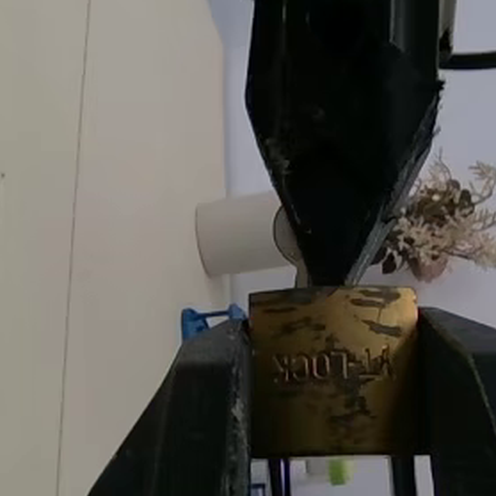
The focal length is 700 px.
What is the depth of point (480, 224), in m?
0.694
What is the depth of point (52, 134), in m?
0.367
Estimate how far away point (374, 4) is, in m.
0.097
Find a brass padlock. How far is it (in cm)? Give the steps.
Pixel: (333, 349)
Endpoints: (333, 289), (337, 454)
Apparent size = sqrt((337 - 333)^2 + (454 - 289)^2) = 165 px
Physical size: about 2.2 cm
Depth = focal length * physical size / apparent size = 700 * 2.2 / 165 = 9.3 cm
